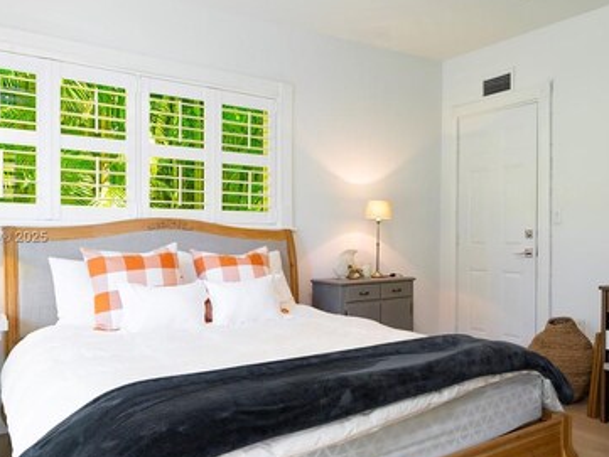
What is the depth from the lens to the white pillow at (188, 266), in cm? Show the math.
Edge pixels: (183, 250), (189, 282)
Physical span parallel to the image plane ≈ 20.9 cm
Apparent span = √((189 - 183)² + (282 - 250)²) = 33 px
Focal length ≈ 540 px
Depth = focal length × physical span / apparent span = 540 × 20.9 / 33 = 342.0 cm
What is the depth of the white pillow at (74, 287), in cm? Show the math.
Edge pixels: (67, 258), (77, 326)
Physical span parallel to the image plane ≈ 38.3 cm
Apparent span = √((77 - 67)² + (326 - 258)²) = 69 px
Depth = focal length × physical span / apparent span = 540 × 38.3 / 69 = 299.7 cm
